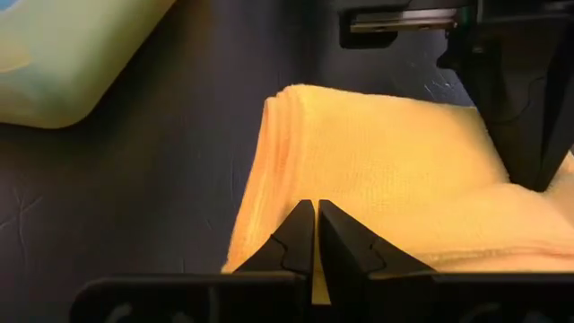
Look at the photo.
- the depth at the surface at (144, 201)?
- 0.141 metres.
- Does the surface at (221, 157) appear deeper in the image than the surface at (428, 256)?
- Yes.
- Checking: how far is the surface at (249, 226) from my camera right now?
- 0.129 metres.
